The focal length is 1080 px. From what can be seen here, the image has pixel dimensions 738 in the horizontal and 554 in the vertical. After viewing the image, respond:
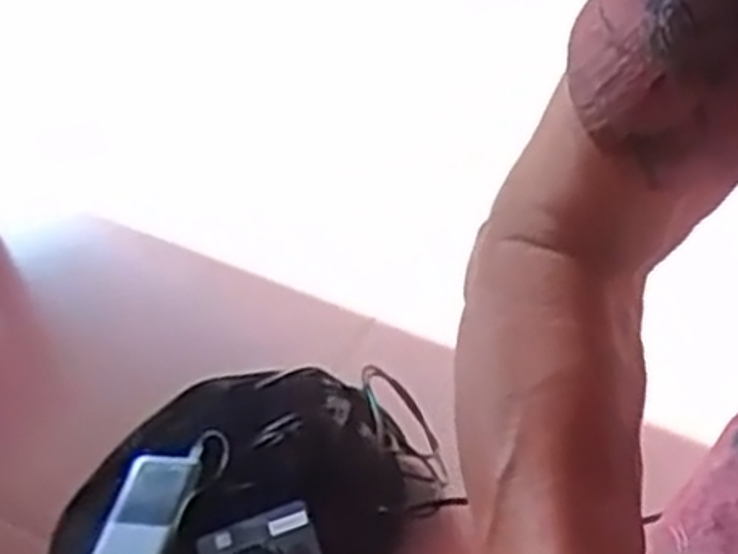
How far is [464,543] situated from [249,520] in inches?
6.18

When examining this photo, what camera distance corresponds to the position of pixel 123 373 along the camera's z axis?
1720 millimetres

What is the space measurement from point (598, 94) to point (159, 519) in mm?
572

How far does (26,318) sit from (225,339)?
0.300 metres

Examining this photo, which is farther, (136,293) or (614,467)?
(136,293)

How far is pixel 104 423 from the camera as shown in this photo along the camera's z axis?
1719mm

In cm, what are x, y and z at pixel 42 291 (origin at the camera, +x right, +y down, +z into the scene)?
(-46.3, 2.5, 169.5)

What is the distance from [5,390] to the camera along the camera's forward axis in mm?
1691

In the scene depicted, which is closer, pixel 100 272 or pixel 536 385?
pixel 536 385

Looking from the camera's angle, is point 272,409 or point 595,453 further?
point 272,409

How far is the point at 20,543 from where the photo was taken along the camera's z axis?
52.34 inches

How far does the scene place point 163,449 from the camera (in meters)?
0.859

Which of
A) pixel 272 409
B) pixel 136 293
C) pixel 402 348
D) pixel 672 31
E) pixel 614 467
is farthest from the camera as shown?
pixel 136 293

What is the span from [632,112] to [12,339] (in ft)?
5.007

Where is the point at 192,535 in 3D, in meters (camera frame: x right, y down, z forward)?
(-0.122, 0.183, 0.788)

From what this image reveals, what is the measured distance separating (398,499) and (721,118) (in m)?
0.545

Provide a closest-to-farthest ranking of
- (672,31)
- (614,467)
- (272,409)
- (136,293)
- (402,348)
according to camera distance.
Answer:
(672,31) < (614,467) < (272,409) < (402,348) < (136,293)

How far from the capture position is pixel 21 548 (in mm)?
1330

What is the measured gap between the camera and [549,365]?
31.7 cm

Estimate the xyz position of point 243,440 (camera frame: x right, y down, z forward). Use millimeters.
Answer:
(-91, 121, 820)

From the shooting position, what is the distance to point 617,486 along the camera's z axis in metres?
0.304

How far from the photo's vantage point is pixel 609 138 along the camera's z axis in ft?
1.015

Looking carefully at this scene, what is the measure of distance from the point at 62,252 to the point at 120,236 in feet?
0.340
